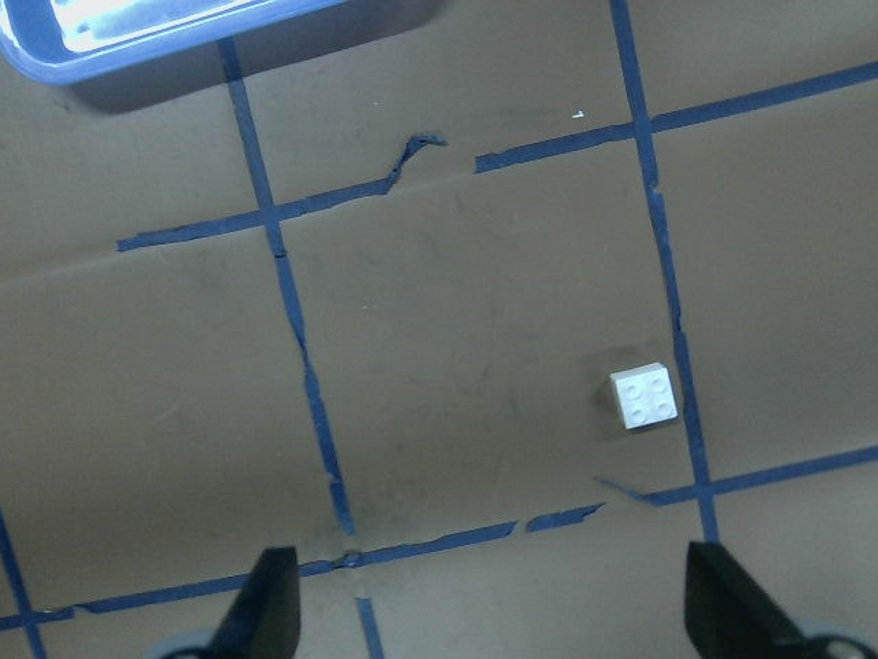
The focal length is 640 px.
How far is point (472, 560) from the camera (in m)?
0.40
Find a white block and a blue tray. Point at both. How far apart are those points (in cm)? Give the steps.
White block: pixel (645, 391), depth ≈ 38.6 cm
Blue tray: pixel (62, 41), depth ≈ 38.5 cm
Offset in the image plane ≈ 41.2 cm
Depth offset = 38.6 − 38.5 = 0.1 cm
Straight-line distance = √(offset in the image plane² + depth offset²) = √(41.2² + 0.1²) = 41.2 cm
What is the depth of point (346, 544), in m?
0.40
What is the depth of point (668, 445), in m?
0.39
